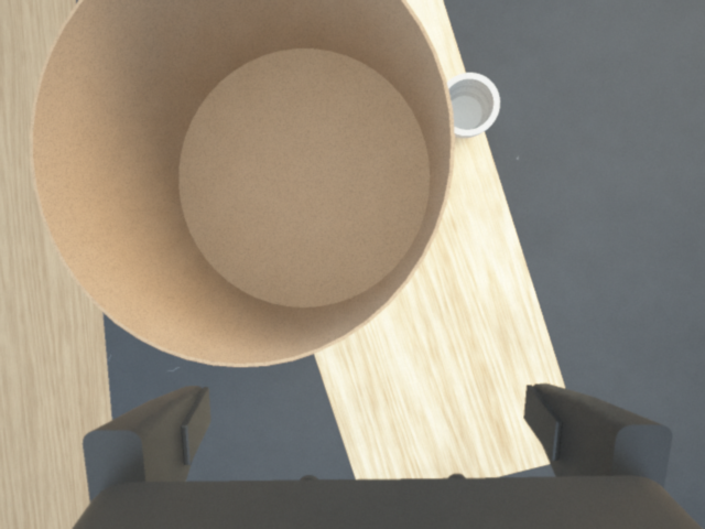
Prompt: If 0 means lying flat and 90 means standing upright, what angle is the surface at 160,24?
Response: About 88 degrees.

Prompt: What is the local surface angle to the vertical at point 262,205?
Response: About 90 degrees.

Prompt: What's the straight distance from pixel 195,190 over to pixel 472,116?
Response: About 25.4 centimetres.

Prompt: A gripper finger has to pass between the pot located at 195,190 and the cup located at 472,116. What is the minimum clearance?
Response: About 1.1 centimetres.

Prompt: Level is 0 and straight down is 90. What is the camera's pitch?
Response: About 82 degrees.

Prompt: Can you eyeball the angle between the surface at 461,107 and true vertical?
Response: About 90 degrees.

